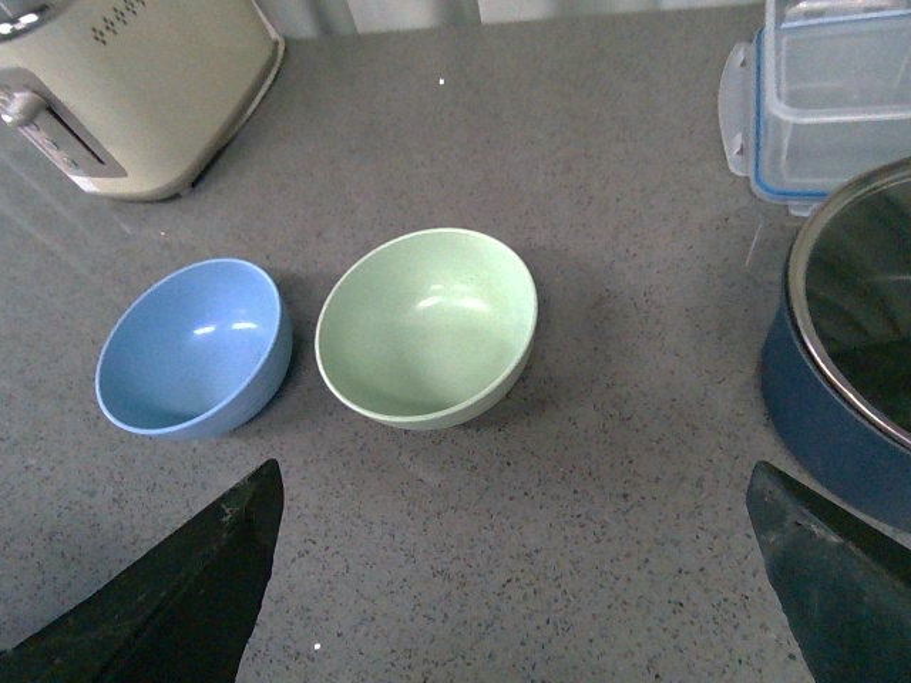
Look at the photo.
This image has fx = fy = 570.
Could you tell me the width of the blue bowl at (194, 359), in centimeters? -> About 13.0 cm across.
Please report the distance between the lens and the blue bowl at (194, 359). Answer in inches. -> It's about 16.4 in away.
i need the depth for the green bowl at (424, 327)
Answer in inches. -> The green bowl at (424, 327) sits about 15.3 in away.
